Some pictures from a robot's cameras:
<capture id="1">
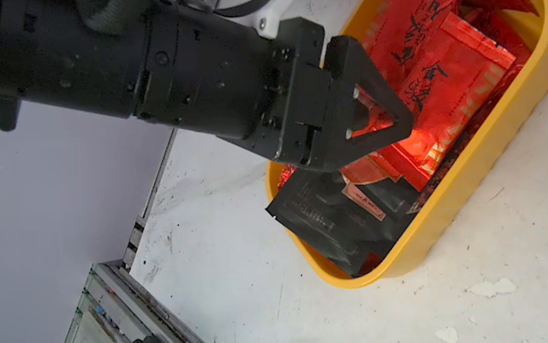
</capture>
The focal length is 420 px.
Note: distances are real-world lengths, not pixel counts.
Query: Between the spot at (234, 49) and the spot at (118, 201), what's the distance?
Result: The straight-line distance between the spot at (234, 49) and the spot at (118, 201) is 574mm.
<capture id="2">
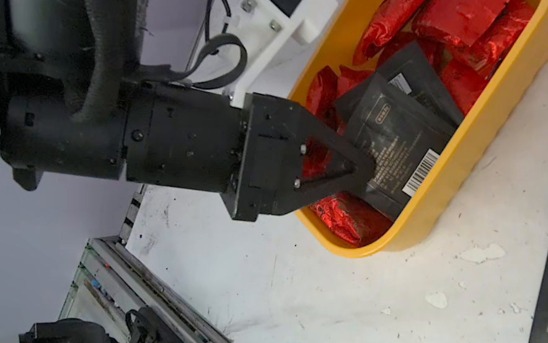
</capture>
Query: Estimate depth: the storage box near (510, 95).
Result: From the lens, the storage box near (510, 95) is about 255mm away.
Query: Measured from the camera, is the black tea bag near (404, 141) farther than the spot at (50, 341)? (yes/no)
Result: no
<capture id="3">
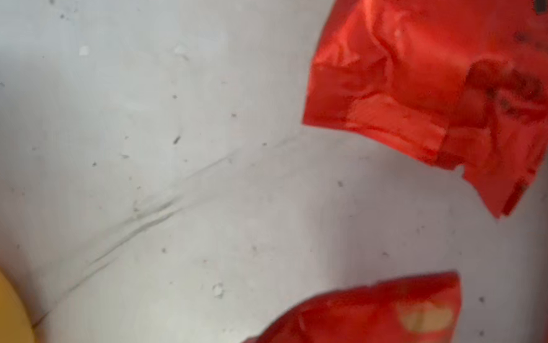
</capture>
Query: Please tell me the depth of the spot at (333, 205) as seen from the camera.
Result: The estimated depth of the spot at (333, 205) from the camera is 121mm.
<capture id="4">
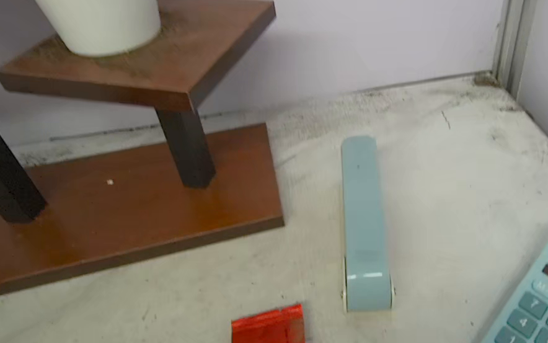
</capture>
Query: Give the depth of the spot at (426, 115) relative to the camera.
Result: From where the picture was taken, the spot at (426, 115) is about 509mm away.
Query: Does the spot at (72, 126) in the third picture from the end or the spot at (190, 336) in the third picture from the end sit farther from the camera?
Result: Of the two, the spot at (72, 126) in the third picture from the end and the spot at (190, 336) in the third picture from the end, the farther is the spot at (190, 336) in the third picture from the end.
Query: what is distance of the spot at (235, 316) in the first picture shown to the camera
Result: The spot at (235, 316) in the first picture shown is at a depth of 468mm.
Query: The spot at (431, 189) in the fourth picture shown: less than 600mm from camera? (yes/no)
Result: yes
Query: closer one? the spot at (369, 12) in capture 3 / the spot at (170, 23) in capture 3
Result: Of the spot at (369, 12) in capture 3 and the spot at (170, 23) in capture 3, the lower depth value goes to the spot at (369, 12) in capture 3.
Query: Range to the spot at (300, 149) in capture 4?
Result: The distance from the camera to the spot at (300, 149) in capture 4 is 494mm.
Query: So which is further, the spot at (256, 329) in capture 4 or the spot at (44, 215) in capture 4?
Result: Of the spot at (256, 329) in capture 4 and the spot at (44, 215) in capture 4, the one sitting further away is the spot at (44, 215) in capture 4.
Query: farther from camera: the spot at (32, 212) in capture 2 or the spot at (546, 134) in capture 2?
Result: Of the two, the spot at (32, 212) in capture 2 and the spot at (546, 134) in capture 2, the farther is the spot at (32, 212) in capture 2.
